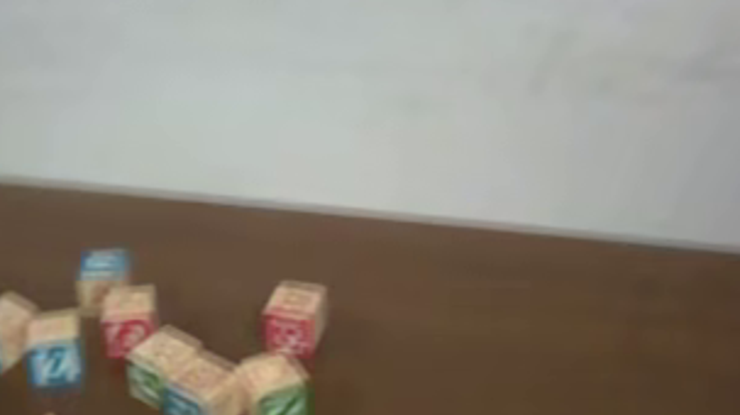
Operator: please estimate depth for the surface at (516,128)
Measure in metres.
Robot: 0.607 m.
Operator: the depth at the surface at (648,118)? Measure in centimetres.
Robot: 58.8 cm.
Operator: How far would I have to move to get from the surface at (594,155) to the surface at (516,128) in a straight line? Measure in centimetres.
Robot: 5.9 cm.
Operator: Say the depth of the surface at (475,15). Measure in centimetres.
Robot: 57.4 cm.
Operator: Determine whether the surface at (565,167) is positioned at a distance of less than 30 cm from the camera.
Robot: No.
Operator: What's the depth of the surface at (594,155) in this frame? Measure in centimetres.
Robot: 60.6 cm.
